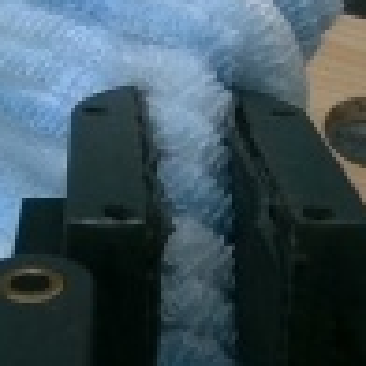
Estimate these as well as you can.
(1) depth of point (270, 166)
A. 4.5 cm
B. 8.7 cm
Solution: B. 8.7 cm
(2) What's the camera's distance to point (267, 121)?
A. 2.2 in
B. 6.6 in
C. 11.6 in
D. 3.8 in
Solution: D. 3.8 in
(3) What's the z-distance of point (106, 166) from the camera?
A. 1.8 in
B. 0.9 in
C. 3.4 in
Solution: C. 3.4 in
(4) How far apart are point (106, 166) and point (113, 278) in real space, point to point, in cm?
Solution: 1.4 cm
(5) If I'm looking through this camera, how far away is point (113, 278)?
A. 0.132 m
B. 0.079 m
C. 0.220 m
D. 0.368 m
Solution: B. 0.079 m
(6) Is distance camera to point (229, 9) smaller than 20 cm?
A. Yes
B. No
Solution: A. Yes
